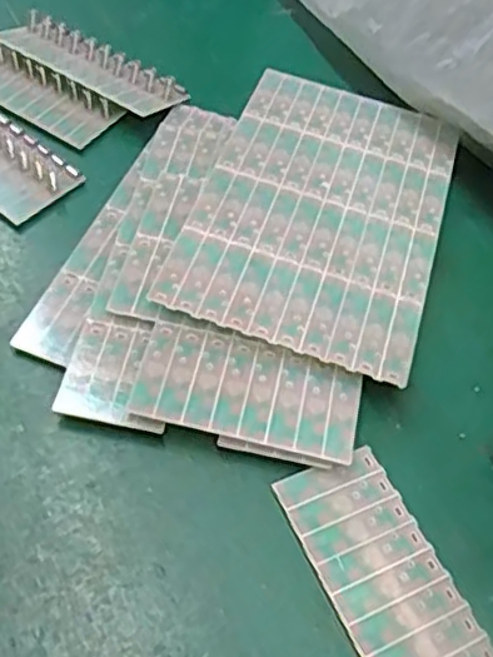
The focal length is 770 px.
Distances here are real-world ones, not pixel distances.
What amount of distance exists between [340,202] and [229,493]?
0.357 ft

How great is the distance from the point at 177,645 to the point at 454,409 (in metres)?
0.106

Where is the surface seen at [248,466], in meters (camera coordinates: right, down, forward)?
(0.000, 0.038, 0.218)

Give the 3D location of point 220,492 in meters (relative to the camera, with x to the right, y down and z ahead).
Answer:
(-0.007, 0.045, 0.214)

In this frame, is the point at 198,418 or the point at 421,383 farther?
the point at 421,383

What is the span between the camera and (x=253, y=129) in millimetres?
282

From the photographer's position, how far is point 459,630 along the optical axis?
0.199 metres

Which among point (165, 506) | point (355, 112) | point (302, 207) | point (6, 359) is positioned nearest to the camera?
point (165, 506)

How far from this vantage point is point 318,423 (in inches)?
8.69

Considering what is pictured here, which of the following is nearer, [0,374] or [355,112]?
[0,374]

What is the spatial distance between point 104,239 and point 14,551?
105 millimetres

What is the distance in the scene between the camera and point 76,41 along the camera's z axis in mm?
314

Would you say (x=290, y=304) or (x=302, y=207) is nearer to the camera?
(x=290, y=304)

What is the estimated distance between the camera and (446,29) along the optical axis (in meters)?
0.259

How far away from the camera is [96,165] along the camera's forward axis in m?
0.285

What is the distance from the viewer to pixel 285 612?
0.650 feet

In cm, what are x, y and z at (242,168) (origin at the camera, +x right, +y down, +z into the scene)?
(-0.2, -5.7, 26.8)

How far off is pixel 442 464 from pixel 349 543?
1.54 inches

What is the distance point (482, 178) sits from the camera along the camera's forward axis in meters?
0.292

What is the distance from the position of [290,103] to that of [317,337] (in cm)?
11.1

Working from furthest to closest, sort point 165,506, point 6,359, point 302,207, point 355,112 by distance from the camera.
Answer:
point 355,112 → point 302,207 → point 6,359 → point 165,506

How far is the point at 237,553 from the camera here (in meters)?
0.206

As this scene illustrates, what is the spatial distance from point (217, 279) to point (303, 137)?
80 millimetres
